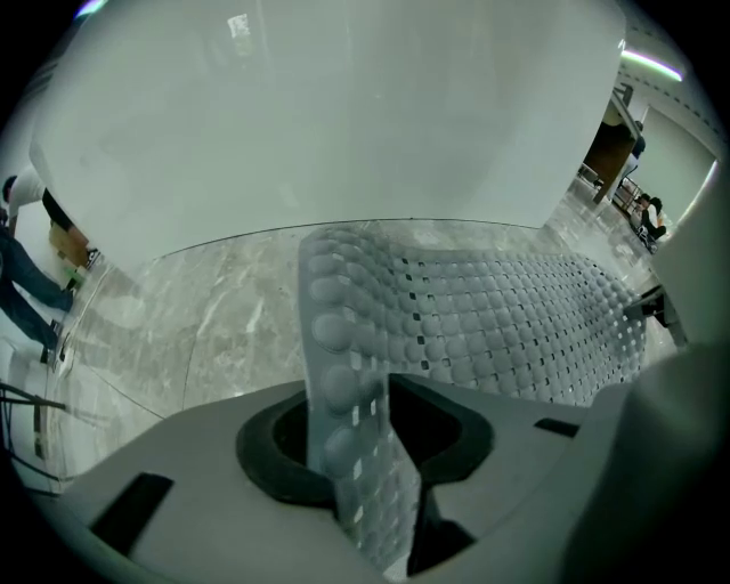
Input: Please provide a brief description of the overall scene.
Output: A gripper holds a flexible grey mat covered in rounded bumps and small holes, in front of a large, smooth white surface. The floor is glossy and marble-like, and people are visible in the background on both the left and right sides. The view is strongly curved by a wide-angle lens, with dark corners around the image.
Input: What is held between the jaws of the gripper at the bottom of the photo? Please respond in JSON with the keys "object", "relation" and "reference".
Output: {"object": "grey bumpy mat with holes", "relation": "between", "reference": "gripper jaws"}
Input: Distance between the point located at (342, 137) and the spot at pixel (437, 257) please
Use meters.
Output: About 0.210 m
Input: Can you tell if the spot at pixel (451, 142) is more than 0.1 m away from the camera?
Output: Yes
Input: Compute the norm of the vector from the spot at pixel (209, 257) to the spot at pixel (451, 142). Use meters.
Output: About 0.463 m
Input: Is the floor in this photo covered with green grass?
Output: No, the floor has a smooth, marble-like surface.
